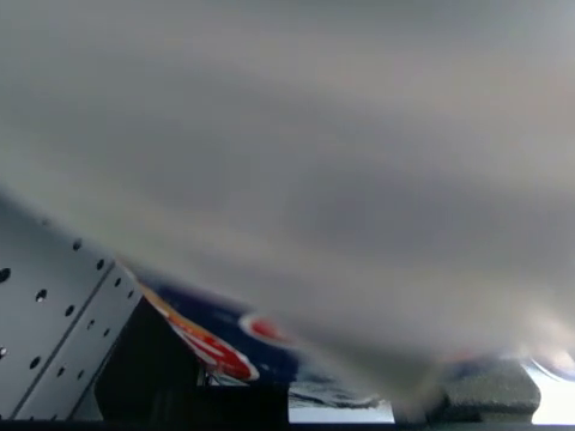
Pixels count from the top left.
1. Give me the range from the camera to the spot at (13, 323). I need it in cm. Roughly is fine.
13
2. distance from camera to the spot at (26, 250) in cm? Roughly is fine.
13
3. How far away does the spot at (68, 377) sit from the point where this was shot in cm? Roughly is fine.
18
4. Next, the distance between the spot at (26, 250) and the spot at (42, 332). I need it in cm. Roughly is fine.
4
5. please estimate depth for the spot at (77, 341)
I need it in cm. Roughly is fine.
18
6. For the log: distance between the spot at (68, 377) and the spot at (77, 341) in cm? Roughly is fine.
2
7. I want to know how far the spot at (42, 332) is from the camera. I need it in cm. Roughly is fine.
15
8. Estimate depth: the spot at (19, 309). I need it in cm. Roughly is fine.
13
